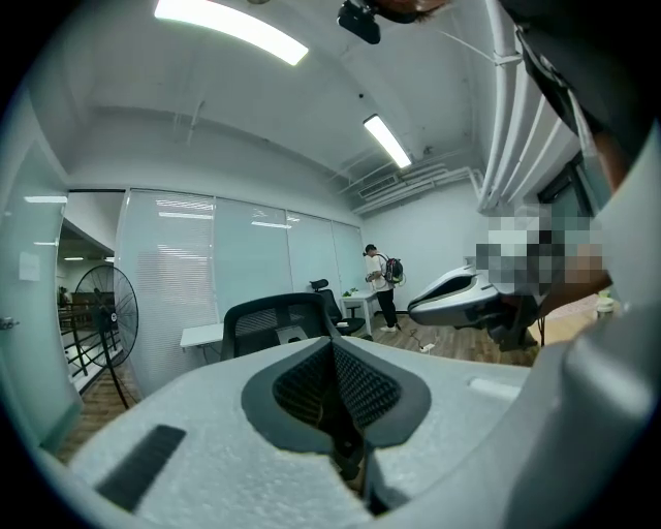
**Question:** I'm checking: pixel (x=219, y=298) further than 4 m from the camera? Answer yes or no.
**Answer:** No

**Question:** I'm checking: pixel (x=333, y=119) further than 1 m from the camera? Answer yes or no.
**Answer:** Yes

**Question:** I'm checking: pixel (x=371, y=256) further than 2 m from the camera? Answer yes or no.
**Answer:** Yes

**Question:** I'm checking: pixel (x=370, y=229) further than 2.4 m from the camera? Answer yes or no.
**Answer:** Yes

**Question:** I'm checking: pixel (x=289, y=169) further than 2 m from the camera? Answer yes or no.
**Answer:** Yes

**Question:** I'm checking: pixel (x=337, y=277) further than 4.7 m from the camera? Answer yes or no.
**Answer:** No

